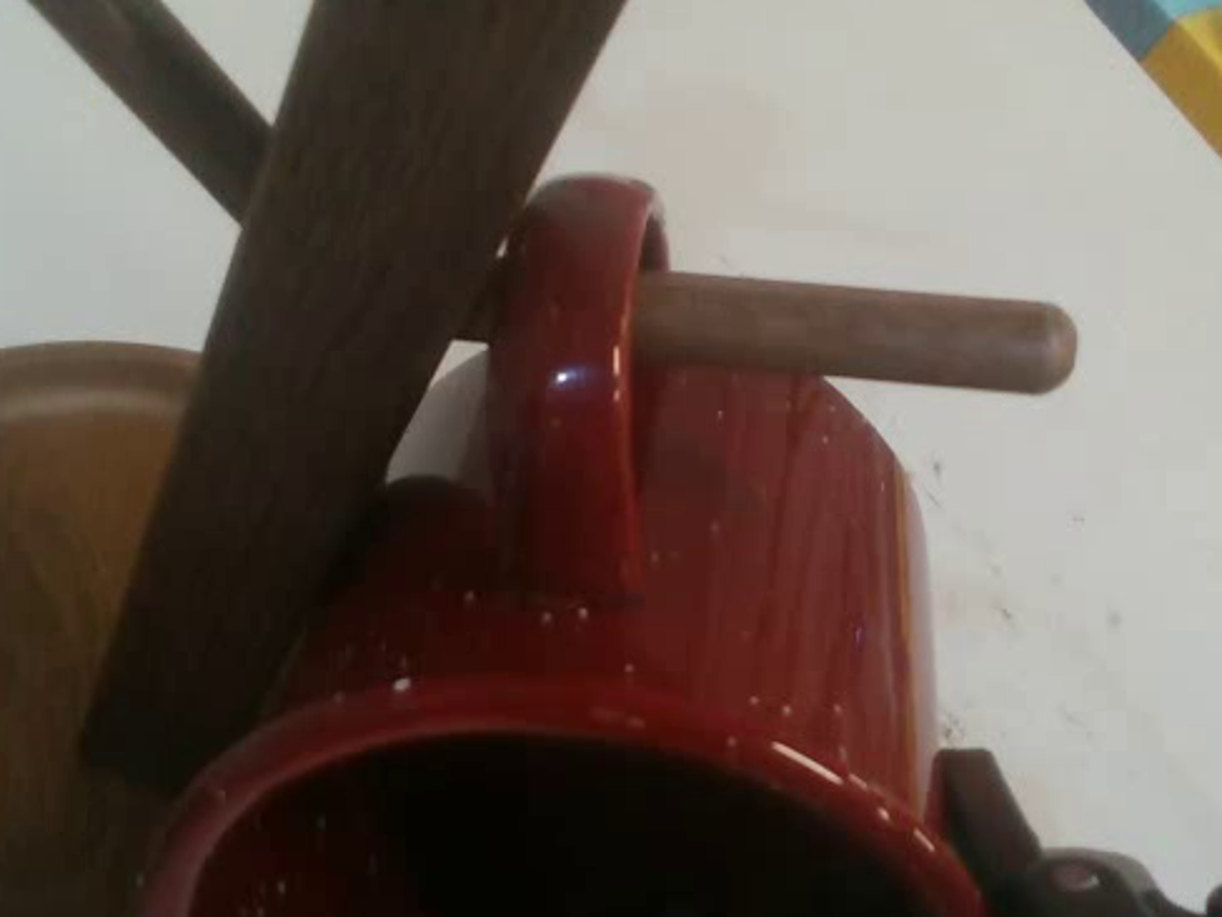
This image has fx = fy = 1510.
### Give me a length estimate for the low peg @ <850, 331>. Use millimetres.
Along its longest axis, the low peg @ <850, 331> measures 46 millimetres.

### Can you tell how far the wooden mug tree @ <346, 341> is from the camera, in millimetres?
In this image, the depth of the wooden mug tree @ <346, 341> is roughly 158 millimetres.

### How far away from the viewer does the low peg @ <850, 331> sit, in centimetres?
The range from the camera to the low peg @ <850, 331> is 16.1 centimetres.

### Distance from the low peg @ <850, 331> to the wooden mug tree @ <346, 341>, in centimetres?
A straight line from the wooden mug tree @ <346, 341> to the low peg @ <850, 331> would be 5.3 centimetres long.

